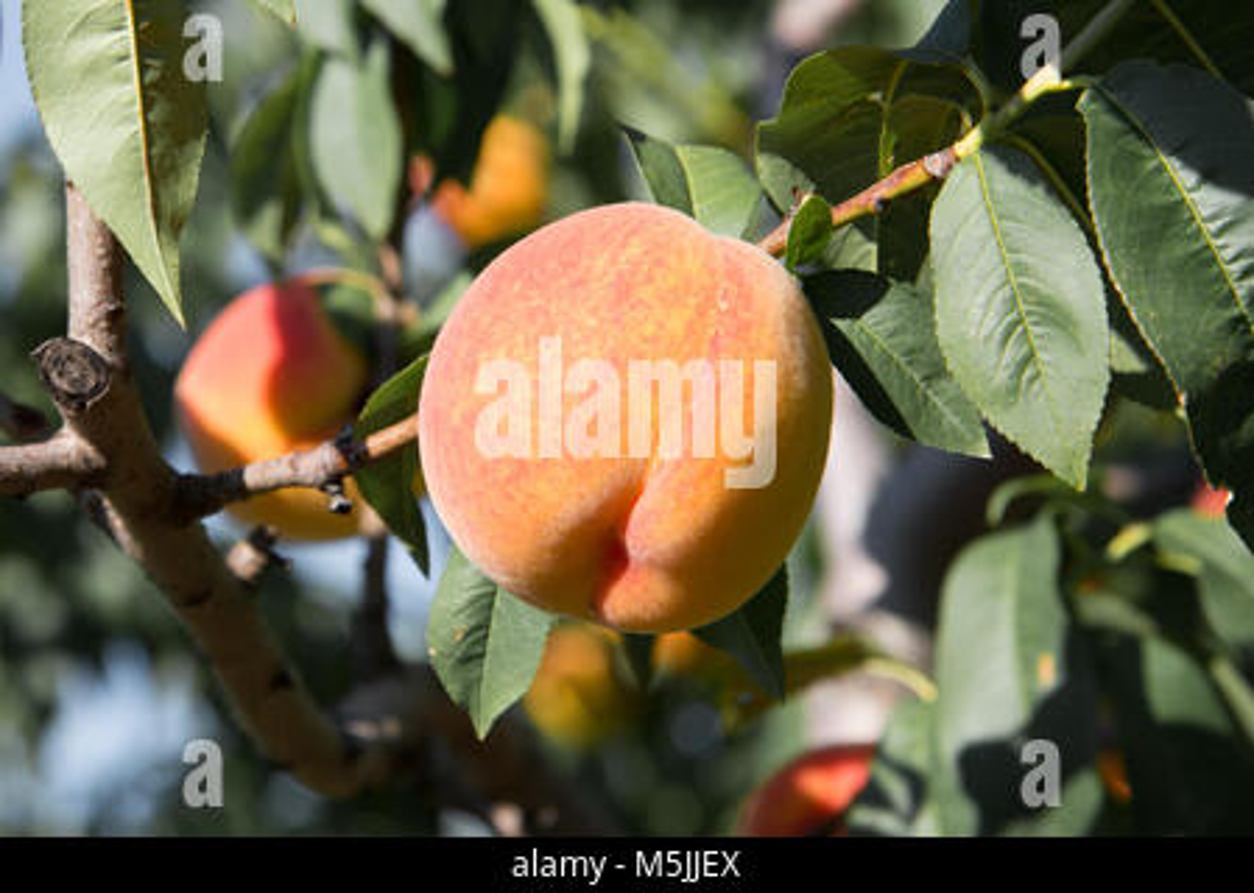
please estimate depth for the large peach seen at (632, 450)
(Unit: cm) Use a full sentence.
Along the camera's viewing axis, the large peach seen at (632, 450) is 39.1 cm out.
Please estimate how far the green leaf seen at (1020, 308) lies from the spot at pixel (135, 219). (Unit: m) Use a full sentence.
The straight-line distance between the green leaf seen at (1020, 308) and the spot at pixel (135, 219) is 0.165 m.
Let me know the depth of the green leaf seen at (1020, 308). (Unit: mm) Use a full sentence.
Measured from the camera, the green leaf seen at (1020, 308) is 396 mm away.
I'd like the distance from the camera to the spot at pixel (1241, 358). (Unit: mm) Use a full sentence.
The range from the camera to the spot at pixel (1241, 358) is 377 mm.
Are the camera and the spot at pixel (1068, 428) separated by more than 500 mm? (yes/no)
No.
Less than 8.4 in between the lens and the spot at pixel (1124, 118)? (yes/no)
No.
